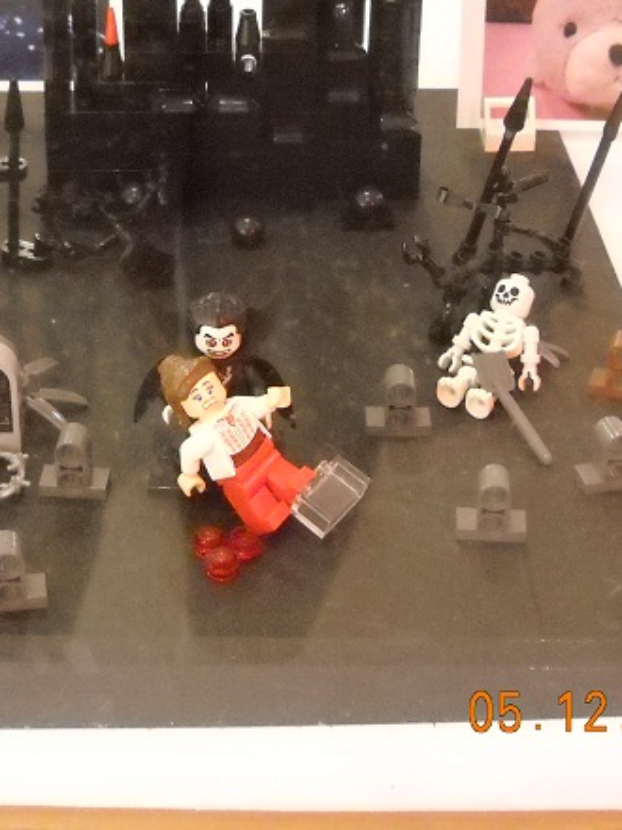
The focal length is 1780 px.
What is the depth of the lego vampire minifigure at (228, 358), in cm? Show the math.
Endpoints: (132, 418), (287, 385)
Real size ≈ 3.7 cm
Size in pixels = sqrt((287 - 132)^2 + (418 - 385)^2) = 158 px
Depth = focal length * real size / size in pixels = 1780 * 3.7 / 158 = 41.7 cm
